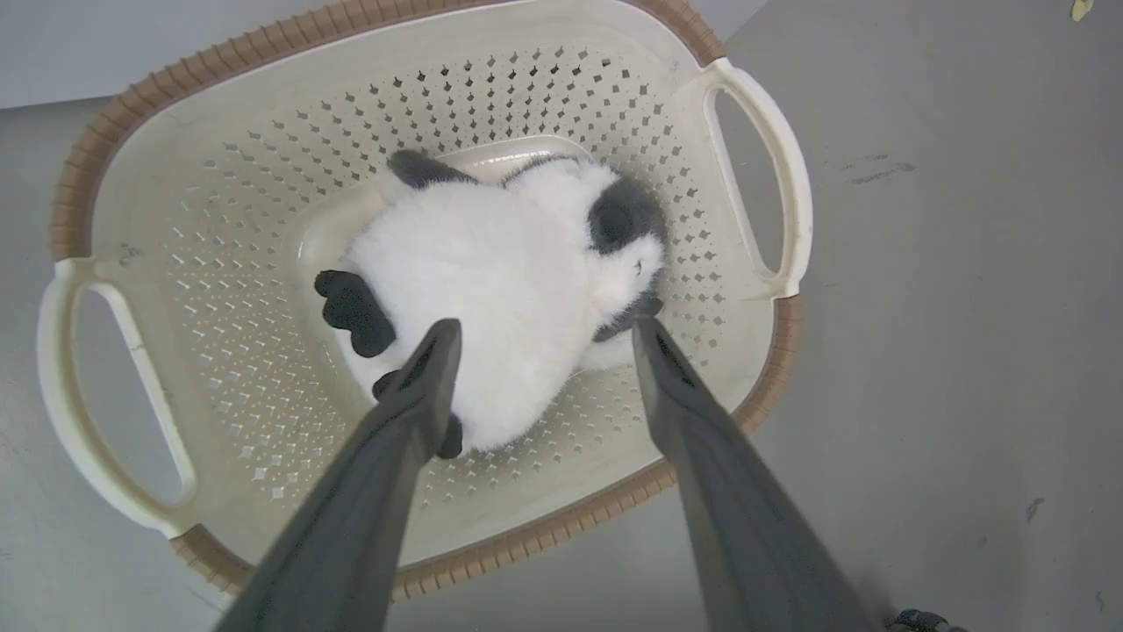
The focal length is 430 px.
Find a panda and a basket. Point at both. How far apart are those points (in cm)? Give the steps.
Panda: pixel (492, 263), depth ≈ 21.4 cm
Basket: pixel (263, 157), depth ≈ 23.5 cm
Offset in the image plane ≈ 14.4 cm
Depth offset = 23.5 - 21.4 = 2.1 cm
Distance = √(offset in the image plane² + depth offset²) = √(14.4² + 2.1²) = 14.6 cm
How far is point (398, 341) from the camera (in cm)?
21.3
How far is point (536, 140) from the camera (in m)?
0.318
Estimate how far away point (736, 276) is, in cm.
22.9
